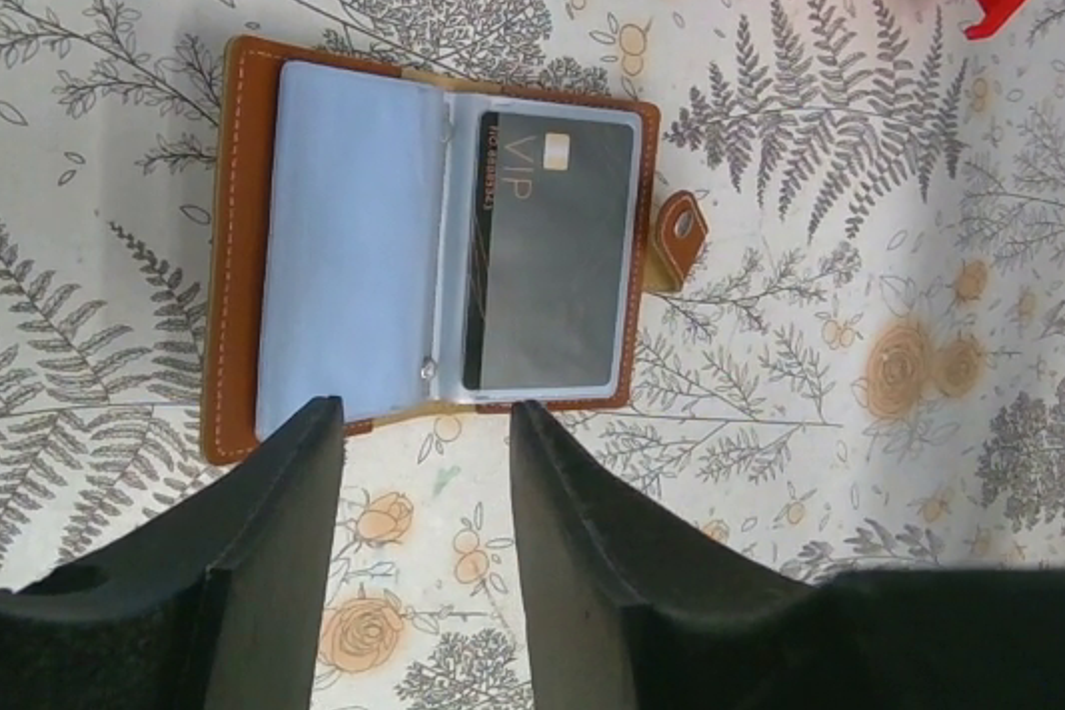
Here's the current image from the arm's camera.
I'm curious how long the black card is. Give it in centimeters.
The maximum extent of the black card is roughly 8.6 cm.

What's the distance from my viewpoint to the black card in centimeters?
The distance from the camera to the black card is 26.7 cm.

